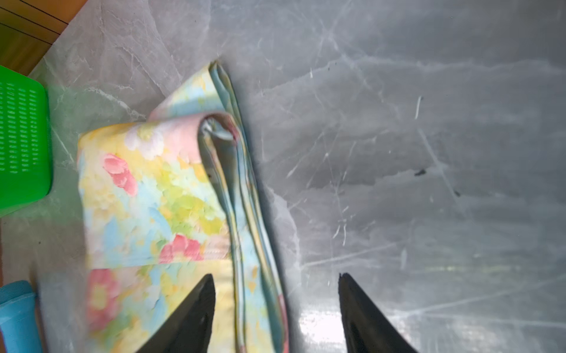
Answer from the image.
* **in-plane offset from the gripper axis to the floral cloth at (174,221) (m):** 0.090 to the left; 0.024 down
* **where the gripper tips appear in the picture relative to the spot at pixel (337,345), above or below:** above
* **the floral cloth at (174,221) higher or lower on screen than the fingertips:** higher
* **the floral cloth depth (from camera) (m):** 0.171
